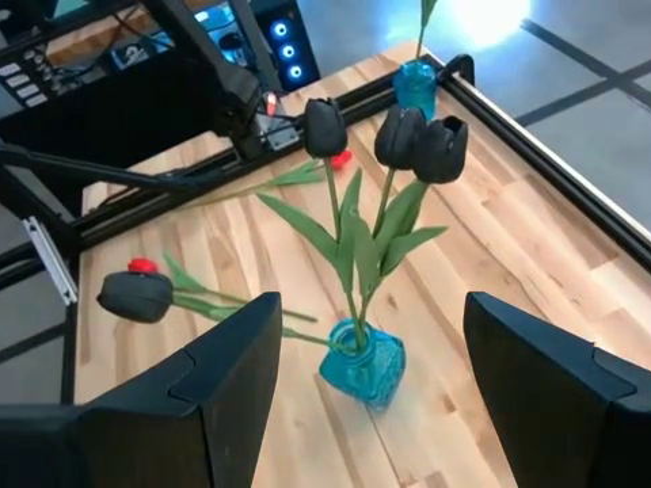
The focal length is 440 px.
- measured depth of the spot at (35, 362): 190.0 centimetres
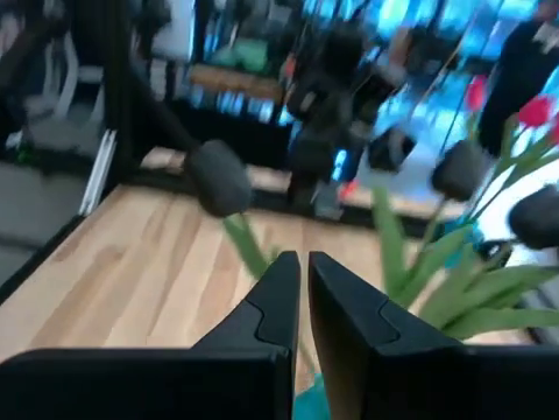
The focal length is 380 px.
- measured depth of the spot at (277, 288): 8.0 centimetres
